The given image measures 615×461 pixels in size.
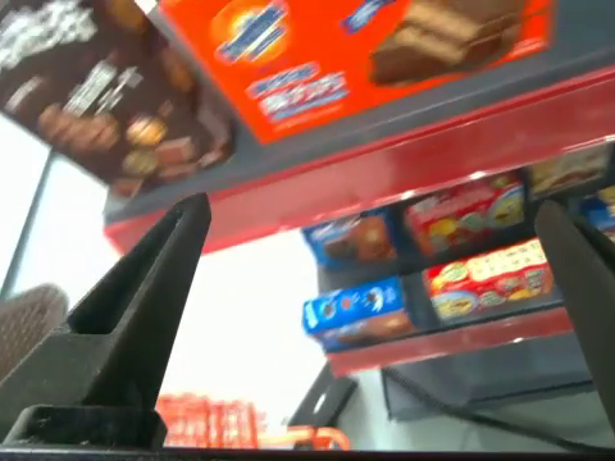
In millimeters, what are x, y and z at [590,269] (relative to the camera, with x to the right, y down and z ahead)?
(66, 9, 93)

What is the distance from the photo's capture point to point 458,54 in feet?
0.66

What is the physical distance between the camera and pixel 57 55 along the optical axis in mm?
189

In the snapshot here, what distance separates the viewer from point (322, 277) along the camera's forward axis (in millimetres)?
639

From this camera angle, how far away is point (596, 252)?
9.5 cm

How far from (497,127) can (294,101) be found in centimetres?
10.5

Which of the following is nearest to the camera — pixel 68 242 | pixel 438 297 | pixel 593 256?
pixel 593 256

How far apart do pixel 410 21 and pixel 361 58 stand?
0.03m

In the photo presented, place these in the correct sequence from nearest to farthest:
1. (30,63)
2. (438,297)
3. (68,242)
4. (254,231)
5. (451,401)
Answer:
1. (30,63)
2. (254,231)
3. (438,297)
4. (451,401)
5. (68,242)

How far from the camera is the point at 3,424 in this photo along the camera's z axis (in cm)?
6.8

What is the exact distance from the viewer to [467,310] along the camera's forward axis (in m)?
0.53

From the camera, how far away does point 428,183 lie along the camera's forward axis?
0.763ft

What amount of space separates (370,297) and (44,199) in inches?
67.03

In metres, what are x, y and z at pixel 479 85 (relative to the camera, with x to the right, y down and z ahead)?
(0.087, -0.073, 0.208)

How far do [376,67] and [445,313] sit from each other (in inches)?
16.03

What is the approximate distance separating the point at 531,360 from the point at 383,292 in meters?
0.47

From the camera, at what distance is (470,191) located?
0.51 m

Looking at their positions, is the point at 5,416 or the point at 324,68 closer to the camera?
the point at 5,416

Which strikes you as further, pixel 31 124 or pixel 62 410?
pixel 31 124

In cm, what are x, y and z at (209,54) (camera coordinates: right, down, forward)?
(-4.4, -8.0, 19.7)

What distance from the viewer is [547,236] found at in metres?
0.12

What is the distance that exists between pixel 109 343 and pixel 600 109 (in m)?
0.23

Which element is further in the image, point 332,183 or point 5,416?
point 332,183
